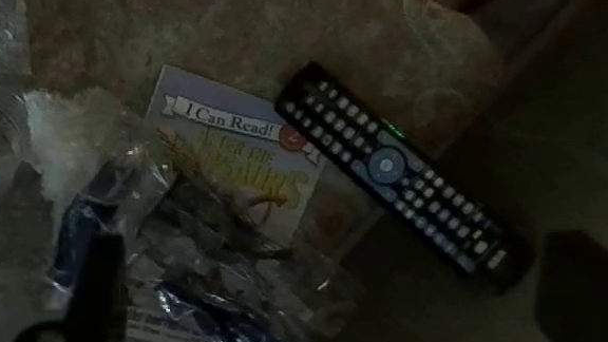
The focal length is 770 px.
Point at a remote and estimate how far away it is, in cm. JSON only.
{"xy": [362, 143], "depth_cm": 56.3}
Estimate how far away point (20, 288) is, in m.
0.656
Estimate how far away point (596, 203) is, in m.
0.527
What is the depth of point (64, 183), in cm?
57.5
